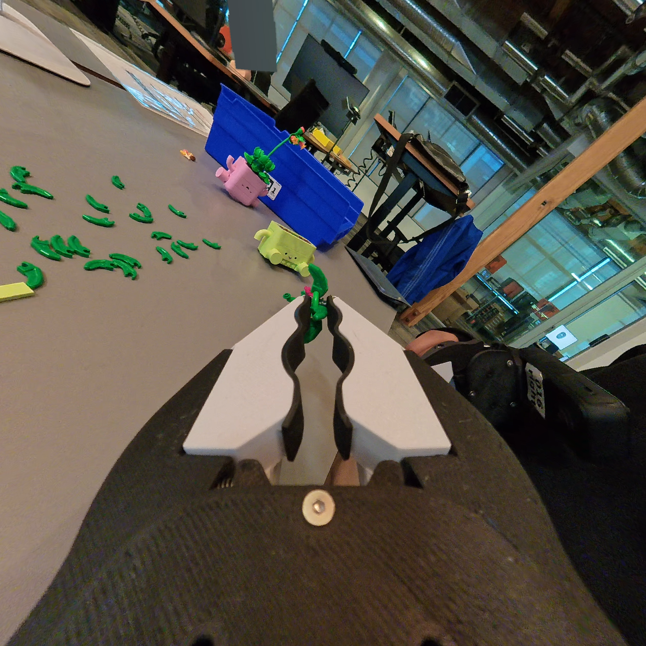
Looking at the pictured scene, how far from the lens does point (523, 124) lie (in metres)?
4.068

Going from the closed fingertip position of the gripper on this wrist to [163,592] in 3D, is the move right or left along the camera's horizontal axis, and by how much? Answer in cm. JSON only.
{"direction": "left", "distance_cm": 2.4}

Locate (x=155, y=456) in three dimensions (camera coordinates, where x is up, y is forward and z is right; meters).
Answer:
(-0.031, 0.062, -0.038)

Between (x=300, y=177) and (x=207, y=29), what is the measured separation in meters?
2.269

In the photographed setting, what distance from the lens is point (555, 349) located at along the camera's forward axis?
4.001m

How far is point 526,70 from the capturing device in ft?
10.677

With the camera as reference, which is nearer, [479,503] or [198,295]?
[479,503]

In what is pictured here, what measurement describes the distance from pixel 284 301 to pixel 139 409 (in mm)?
190

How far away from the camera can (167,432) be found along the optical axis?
6.7 centimetres

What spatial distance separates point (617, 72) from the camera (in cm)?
244.2

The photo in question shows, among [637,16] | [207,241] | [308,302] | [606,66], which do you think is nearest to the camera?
[308,302]

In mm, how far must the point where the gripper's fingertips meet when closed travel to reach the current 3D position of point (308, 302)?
27

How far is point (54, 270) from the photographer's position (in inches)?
6.41

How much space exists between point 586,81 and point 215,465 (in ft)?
15.321

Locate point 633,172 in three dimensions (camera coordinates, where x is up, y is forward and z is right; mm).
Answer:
(1532, 2763, 3164)

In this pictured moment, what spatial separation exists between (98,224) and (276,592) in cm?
26.2

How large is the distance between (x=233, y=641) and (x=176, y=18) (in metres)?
2.834

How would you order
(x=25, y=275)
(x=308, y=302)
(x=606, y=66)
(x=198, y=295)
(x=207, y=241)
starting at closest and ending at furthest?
(x=308, y=302) → (x=25, y=275) → (x=198, y=295) → (x=207, y=241) → (x=606, y=66)

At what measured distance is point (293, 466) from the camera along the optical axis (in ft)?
0.580

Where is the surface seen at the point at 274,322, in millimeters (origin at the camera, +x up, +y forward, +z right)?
(0, 109, -19)

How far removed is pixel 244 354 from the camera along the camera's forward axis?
0.092 m

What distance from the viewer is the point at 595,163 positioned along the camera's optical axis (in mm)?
2083

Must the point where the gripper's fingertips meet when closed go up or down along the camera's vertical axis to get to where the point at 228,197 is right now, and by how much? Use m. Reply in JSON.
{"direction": "up", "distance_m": 0.175}

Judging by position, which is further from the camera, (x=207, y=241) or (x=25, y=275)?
(x=207, y=241)

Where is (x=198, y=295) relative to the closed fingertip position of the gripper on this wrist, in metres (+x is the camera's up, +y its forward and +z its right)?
(0.009, 0.075, -0.104)

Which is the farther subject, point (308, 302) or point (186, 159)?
point (186, 159)

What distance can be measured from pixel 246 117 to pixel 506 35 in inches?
190.29
